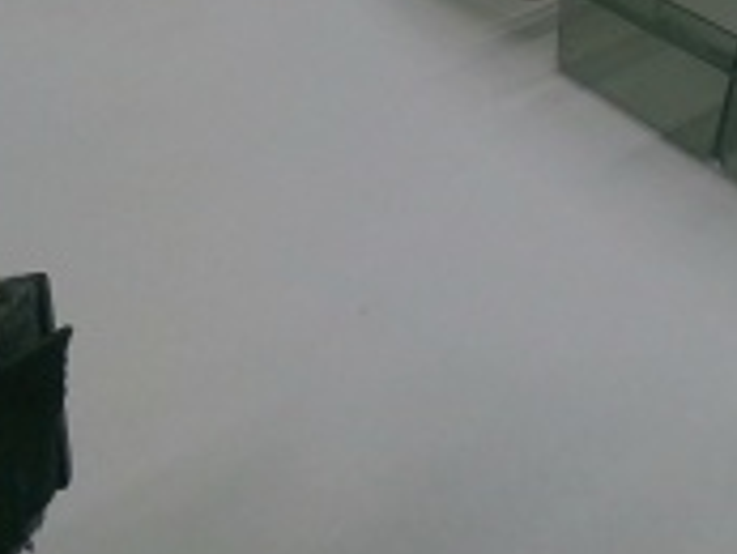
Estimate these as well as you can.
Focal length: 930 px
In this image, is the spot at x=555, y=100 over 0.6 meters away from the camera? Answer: No
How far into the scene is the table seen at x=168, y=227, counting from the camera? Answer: Around 0.251 meters
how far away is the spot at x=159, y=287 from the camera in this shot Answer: Around 0.235 meters
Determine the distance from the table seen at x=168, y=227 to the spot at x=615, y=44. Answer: Around 0.139 meters
